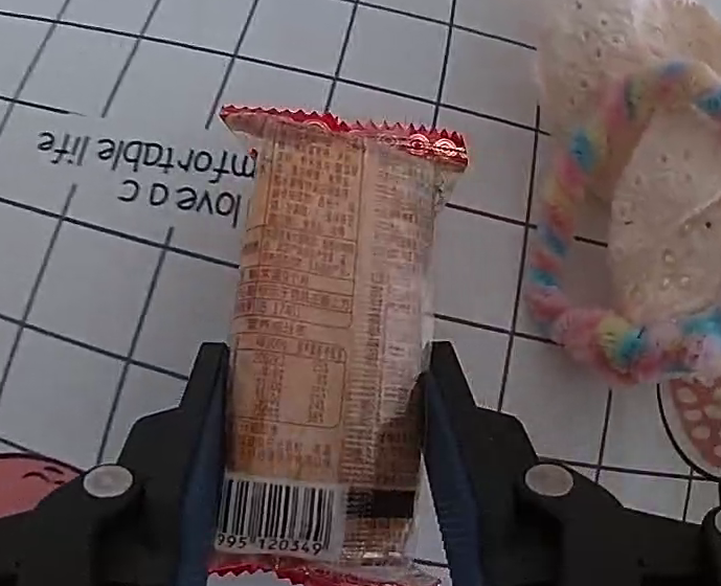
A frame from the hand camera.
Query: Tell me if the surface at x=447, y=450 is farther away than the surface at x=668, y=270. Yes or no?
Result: no
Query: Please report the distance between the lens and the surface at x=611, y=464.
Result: About 15.0cm.
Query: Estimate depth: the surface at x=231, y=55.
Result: It's about 16.8cm away.
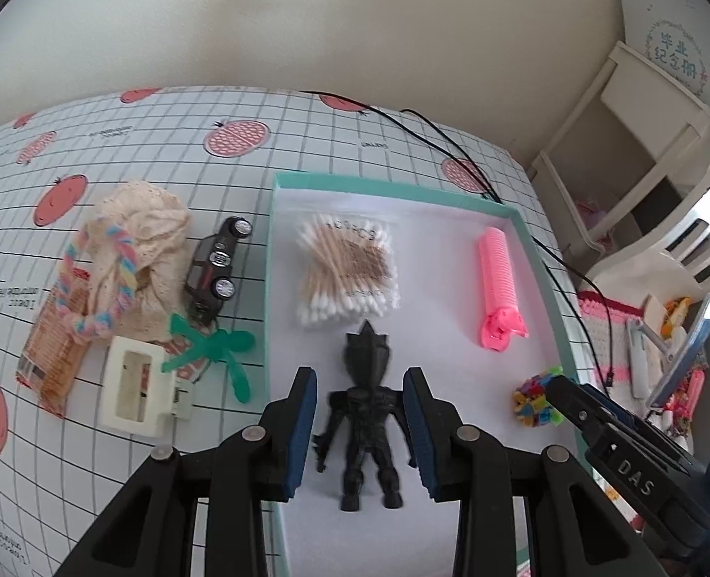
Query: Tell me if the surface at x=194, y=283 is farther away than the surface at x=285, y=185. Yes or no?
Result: no
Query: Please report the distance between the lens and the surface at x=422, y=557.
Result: About 13.2cm.
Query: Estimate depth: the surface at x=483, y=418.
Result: It's about 18.7cm away.
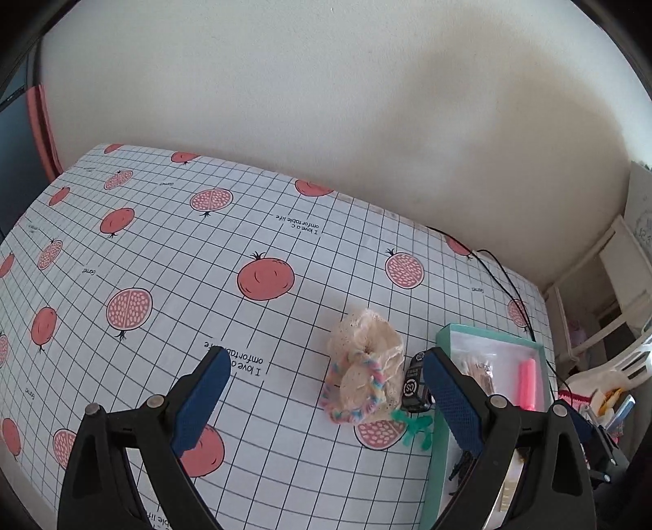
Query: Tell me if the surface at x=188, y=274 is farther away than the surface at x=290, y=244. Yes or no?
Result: no
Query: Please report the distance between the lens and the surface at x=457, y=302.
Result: About 34.4cm.
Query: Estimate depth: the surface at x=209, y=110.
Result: It's about 40.8cm away.
